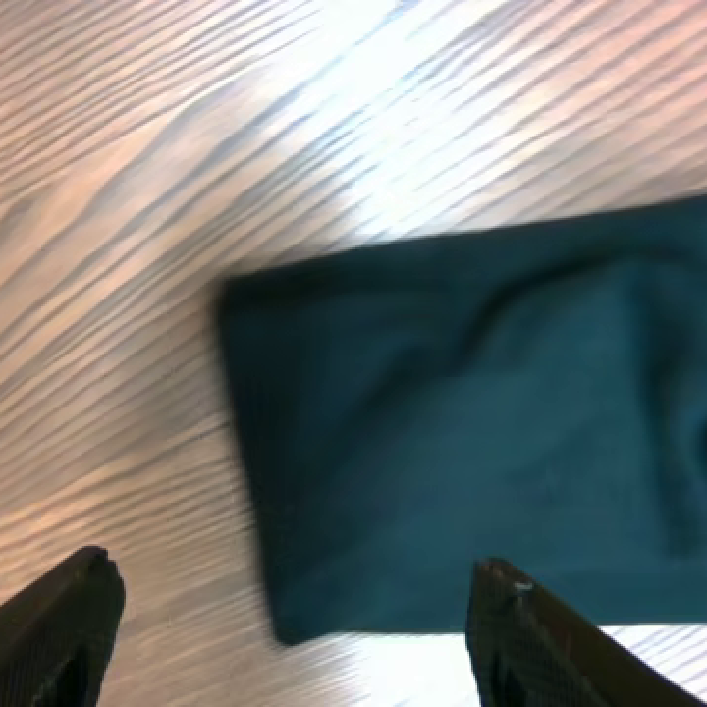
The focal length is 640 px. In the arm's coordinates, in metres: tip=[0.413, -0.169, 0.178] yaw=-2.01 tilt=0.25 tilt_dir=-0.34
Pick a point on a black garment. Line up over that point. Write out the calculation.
Black garment: at (596, 399)
Where the gripper would land: (303, 345)
Error right in the image ≈ 0.127 m
Error up in the image ≈ -0.021 m
Image right, in the arm's axes = (cos(yaw), sin(yaw)) = (cos(-2.01), sin(-2.01)) = (-0.425, -0.905)
Image up, in the arm's axes = (-sin(yaw), cos(yaw)) = (0.905, -0.425)
Move = error right × image right + error up × image up = 0.127 × (-0.425, -0.905) + (-0.021) × (0.905, -0.425) = (-0.073, -0.106) m
Target = tip + move = (0.413, -0.169) + (-0.073, -0.106) = (0.340, -0.275) m
Length of the move = √((-0.073)² + (-0.106)²) = 0.129 m
Lined up to begin with (within 0.02 m)? 0.129 ≥ 0.02, so no
